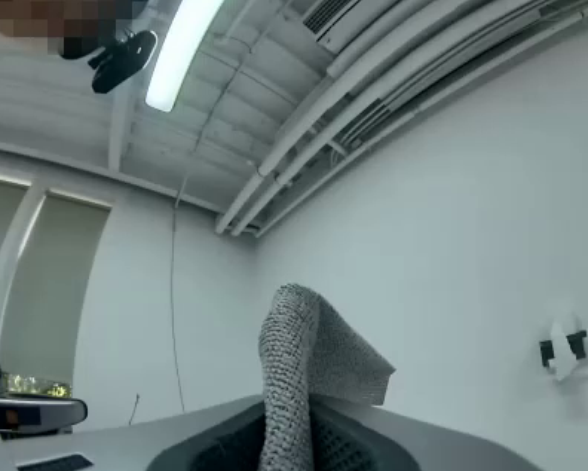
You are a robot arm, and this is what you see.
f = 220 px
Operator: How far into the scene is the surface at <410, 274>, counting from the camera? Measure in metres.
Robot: 1.153m
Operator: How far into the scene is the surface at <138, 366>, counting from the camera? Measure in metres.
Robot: 1.442m
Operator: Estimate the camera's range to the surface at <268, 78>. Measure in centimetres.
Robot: 161.6cm
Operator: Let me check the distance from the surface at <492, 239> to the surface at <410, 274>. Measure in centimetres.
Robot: 45.4cm
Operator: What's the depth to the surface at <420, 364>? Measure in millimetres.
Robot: 909mm
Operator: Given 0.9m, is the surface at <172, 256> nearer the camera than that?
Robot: nope
